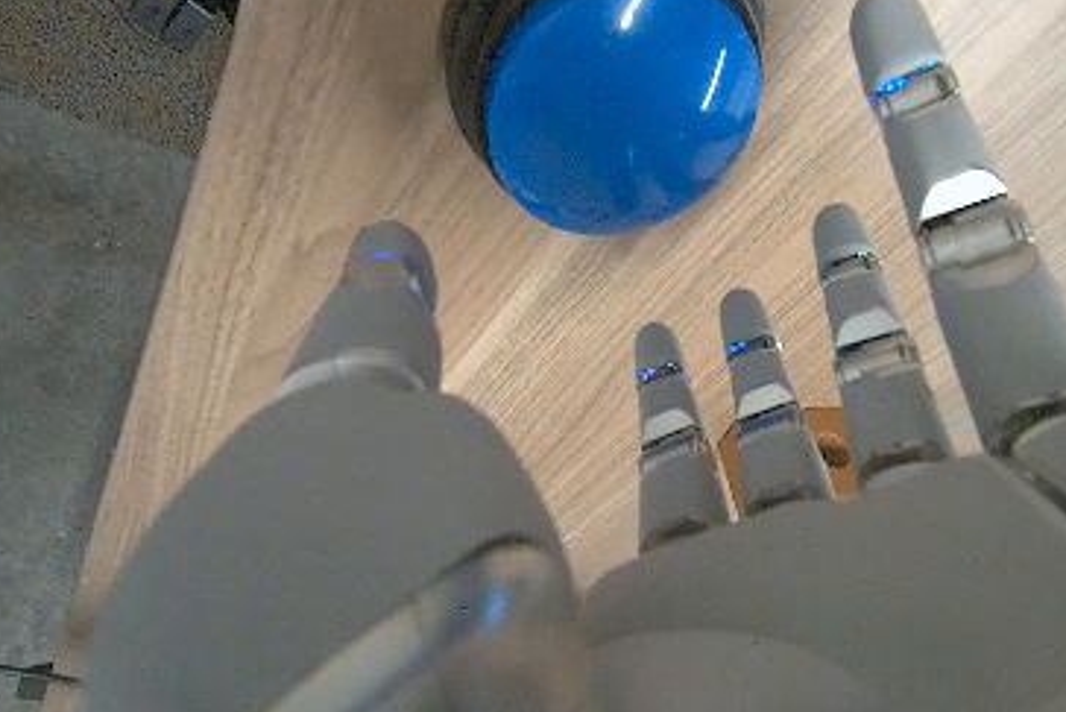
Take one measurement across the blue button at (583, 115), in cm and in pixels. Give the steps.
Physical span ≈ 6.7 cm
Edges: (494, 160), (748, 33)
Apparent span = √((748 - 494)² + (160 - 33)²) = 284 px
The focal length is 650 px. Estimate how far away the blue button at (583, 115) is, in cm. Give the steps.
Depth = focal length · physical span / apparent span = 650 · 6.7 / 284 = 15.3 cm
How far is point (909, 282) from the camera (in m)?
0.30
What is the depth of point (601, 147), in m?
0.16
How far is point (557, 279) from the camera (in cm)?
25.2
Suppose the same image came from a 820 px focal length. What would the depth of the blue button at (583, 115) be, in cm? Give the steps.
Depth = focal length · physical span / apparent span = 820 · 6.7 / 284 = 19.3 cm
